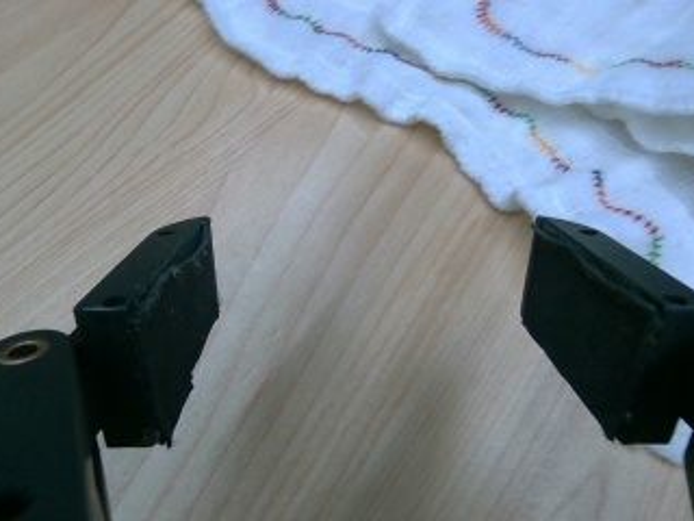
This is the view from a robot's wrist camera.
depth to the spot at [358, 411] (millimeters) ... 121
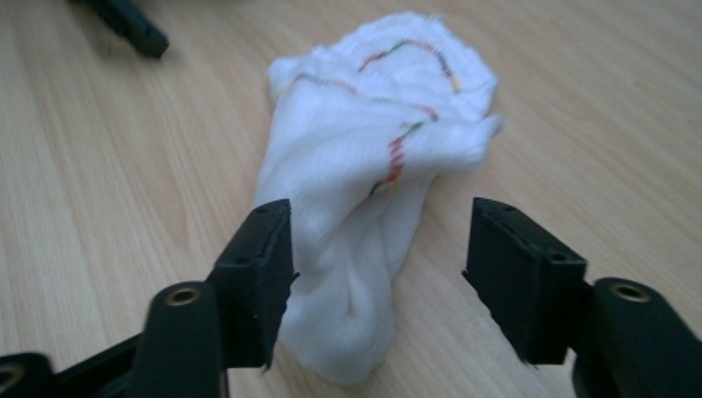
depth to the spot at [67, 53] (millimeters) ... 221
